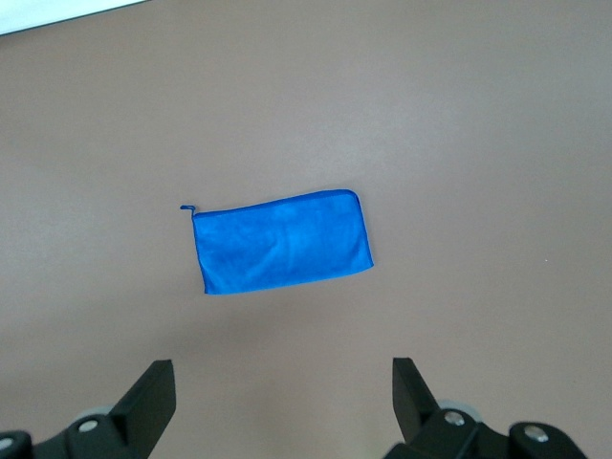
<question>What's the range from the camera to pixel <551, 210>? A rough figure will do. Spell it out.</question>
<answer>sixty-four centimetres</answer>
<question>If I'm looking through this camera, how far away is pixel <235, 166>? A rough figure will do. Spell it out.</question>
<answer>sixty-four centimetres</answer>
<question>What distance separates pixel <393, 14> from the camera? A rough figure will do. Spell it out.</question>
<answer>sixty-two centimetres</answer>
<question>how far is it pixel <501, 191> to pixel <487, 18>
A rough figure will do. Spell it out.</question>
<answer>twenty-nine centimetres</answer>
<question>Can you tell how far pixel <487, 18> is from the camera? A rough figure will do. Spell it out.</question>
<answer>sixty-two centimetres</answer>
<question>Distance of pixel <118, 27> from the lens? A rough figure will do. Spell it out.</question>
<answer>sixty-two centimetres</answer>
<question>Report the depth value at pixel <501, 191>. A rough figure will do. Spell it out.</question>
<answer>sixty-four centimetres</answer>
<question>Checking: how far is pixel <310, 157> from my camera right now? A rough figure will do. Spell it out.</question>
<answer>sixty-four centimetres</answer>
